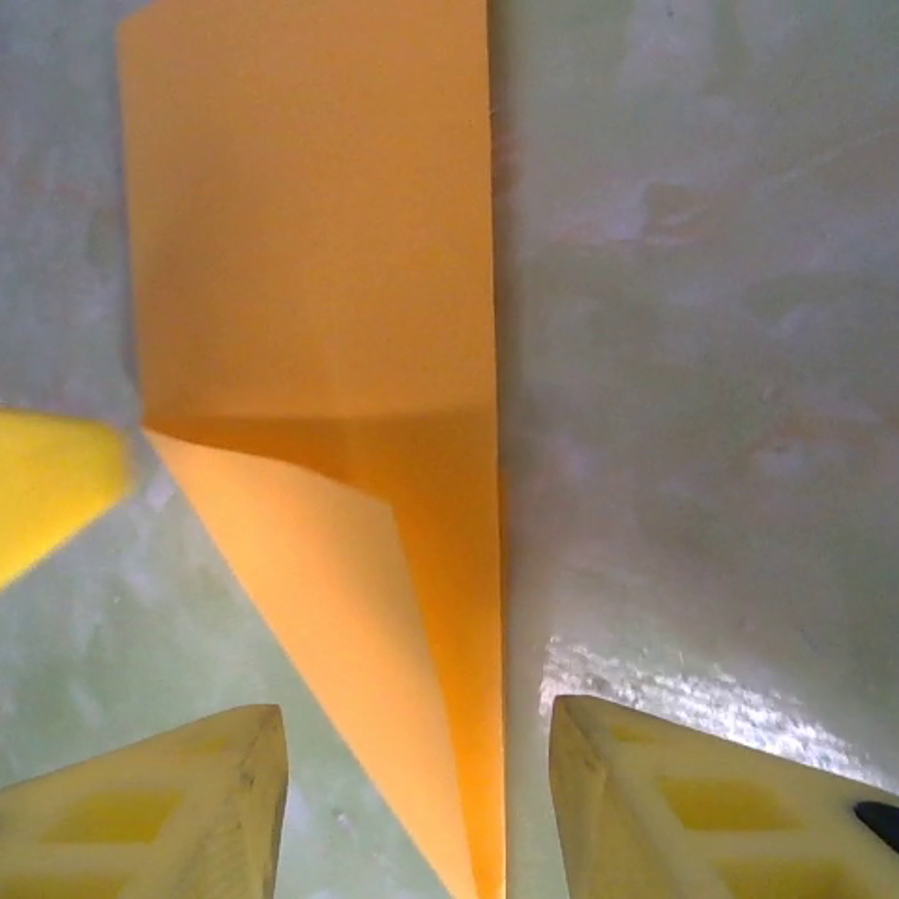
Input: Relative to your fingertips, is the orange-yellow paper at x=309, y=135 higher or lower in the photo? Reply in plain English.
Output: In the photo, the orange-yellow paper at x=309, y=135 appears higher than the fingertips.
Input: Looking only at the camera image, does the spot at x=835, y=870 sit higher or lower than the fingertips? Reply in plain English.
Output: In the camera image, the spot at x=835, y=870 appears lower than the fingertips.
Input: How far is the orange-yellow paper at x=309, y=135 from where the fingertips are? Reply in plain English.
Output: From the fingertips, the distance to the orange-yellow paper at x=309, y=135 comes to 11.6 cm.
